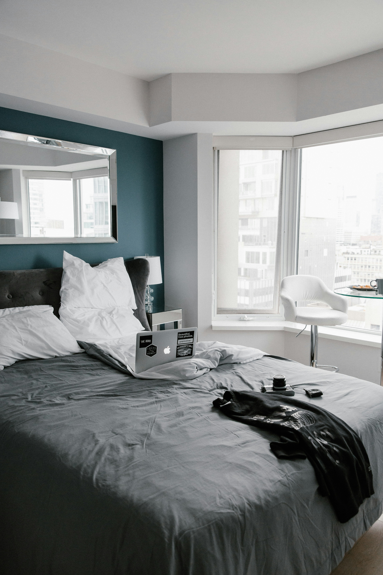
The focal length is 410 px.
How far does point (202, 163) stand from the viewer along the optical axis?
13.4 ft

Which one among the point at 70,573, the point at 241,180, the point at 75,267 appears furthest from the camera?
the point at 241,180

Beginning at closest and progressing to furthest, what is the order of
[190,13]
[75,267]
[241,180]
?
[190,13], [75,267], [241,180]

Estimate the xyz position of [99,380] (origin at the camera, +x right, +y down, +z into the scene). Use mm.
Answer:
(-525, 533, 2342)

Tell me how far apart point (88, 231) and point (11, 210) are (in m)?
0.74

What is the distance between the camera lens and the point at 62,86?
3186mm

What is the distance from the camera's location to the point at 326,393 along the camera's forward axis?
84.4 inches

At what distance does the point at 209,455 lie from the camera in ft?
4.95

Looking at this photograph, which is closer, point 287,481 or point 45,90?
point 287,481

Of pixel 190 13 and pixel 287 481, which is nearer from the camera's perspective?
pixel 287 481

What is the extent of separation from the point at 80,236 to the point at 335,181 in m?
2.57

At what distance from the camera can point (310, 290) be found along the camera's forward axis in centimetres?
406

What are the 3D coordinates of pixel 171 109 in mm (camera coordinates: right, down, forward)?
(-174, -1574, 3621)

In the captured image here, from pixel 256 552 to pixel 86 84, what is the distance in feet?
11.2

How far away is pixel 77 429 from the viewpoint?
170 centimetres

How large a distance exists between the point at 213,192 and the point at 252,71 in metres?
1.23

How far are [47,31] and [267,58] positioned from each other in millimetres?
1684

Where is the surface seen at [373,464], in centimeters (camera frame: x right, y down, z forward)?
(79, 77, 179)

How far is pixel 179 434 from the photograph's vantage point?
1674mm

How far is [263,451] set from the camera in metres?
1.54

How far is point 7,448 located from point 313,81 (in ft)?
11.7

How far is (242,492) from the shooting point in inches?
51.1

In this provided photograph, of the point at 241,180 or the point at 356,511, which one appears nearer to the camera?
the point at 356,511
